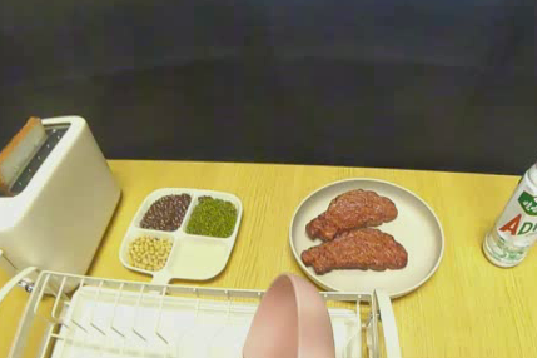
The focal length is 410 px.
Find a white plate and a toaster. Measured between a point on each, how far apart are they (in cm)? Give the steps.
White plate: pixel (417, 225), depth ~ 55.8 cm
Toaster: pixel (33, 217), depth ~ 37.7 cm
Offset across the image ~ 45.5 cm
Depth offset = 55.8 - 37.7 = 18.1 cm
Distance = sqrt(offset across the image**2 + depth offset**2) = sqrt(45.5**2 + 18.1**2) = 49.0 cm
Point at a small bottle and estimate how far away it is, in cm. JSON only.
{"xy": [522, 219], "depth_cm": 43.9}
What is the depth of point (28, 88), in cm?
55.6
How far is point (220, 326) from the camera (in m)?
0.43
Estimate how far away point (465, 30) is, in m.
0.49
